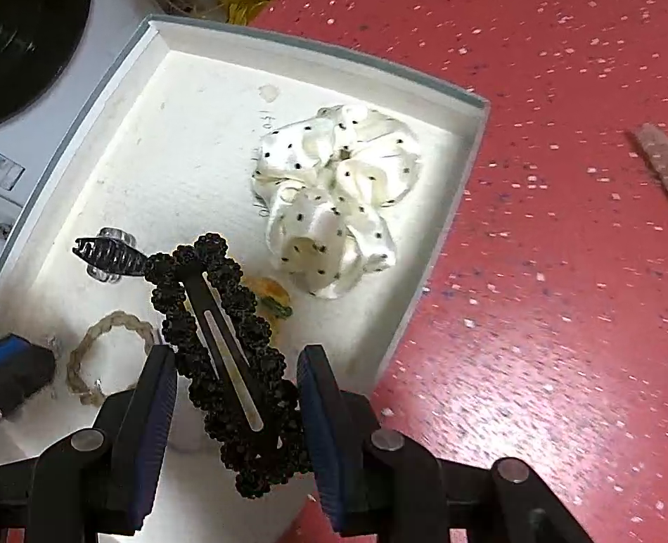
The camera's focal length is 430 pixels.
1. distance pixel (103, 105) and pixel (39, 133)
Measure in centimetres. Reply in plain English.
From pixel (103, 105) to pixel (39, 133) it is 74.3 cm.
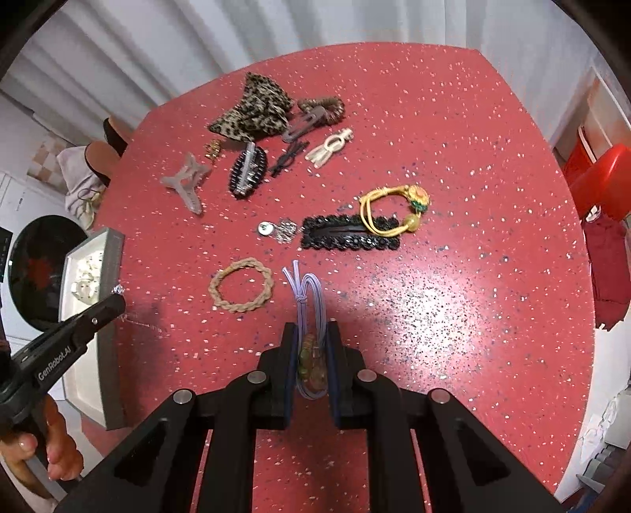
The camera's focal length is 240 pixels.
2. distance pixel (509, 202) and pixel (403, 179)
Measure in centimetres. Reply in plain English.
From pixel (509, 202) to pixel (403, 179) it is 10.8 cm.
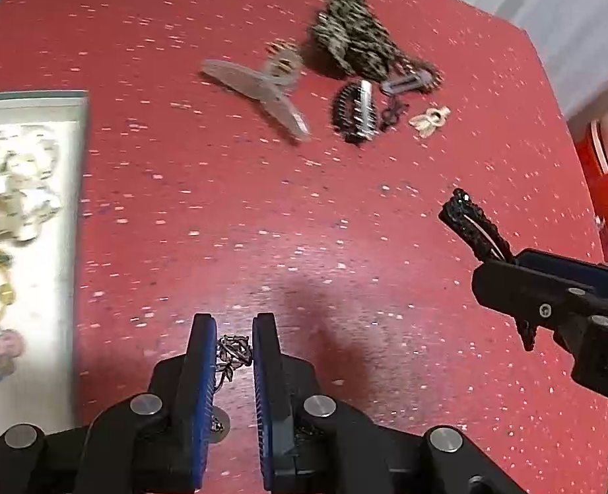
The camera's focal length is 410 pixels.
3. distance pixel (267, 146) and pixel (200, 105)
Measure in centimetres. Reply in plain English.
From pixel (267, 146) to pixel (200, 105) it is 6.6 cm.
